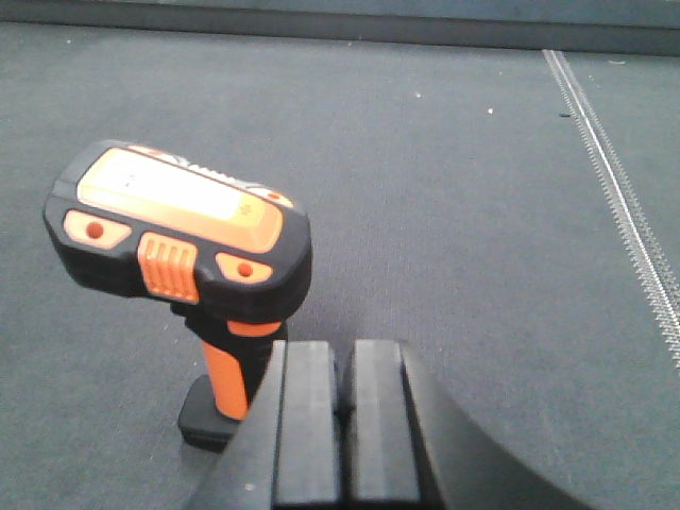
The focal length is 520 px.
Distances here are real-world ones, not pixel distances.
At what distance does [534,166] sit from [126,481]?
0.46 m

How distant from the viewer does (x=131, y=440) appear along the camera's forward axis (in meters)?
0.32

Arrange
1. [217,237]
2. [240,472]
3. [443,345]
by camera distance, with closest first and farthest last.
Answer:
[240,472]
[217,237]
[443,345]

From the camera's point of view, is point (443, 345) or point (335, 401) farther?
point (443, 345)

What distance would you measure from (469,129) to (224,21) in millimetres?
450

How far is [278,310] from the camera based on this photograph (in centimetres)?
21.9

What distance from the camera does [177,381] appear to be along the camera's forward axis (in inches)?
13.74

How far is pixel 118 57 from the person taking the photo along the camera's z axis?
0.77 m

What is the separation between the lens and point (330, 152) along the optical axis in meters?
0.57

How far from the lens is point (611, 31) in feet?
2.51

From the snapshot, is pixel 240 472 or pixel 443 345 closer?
pixel 240 472

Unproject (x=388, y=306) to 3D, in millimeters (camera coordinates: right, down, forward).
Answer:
(36, 52, 401)

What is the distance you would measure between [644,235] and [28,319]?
1.657 ft

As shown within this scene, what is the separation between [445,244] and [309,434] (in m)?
0.39

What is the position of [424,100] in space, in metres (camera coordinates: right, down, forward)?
(0.104, -0.174, 0.665)

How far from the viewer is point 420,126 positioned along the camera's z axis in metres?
0.61

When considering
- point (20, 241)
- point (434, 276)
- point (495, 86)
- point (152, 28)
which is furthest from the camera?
point (152, 28)

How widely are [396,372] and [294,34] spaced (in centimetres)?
81.0

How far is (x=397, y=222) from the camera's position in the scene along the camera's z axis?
0.48 metres

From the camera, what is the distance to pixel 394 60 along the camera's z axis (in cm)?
76.2

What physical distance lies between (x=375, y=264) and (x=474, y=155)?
0.670 ft

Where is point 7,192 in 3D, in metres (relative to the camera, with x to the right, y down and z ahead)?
(-0.322, -0.045, 0.513)

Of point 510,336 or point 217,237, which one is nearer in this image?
point 217,237
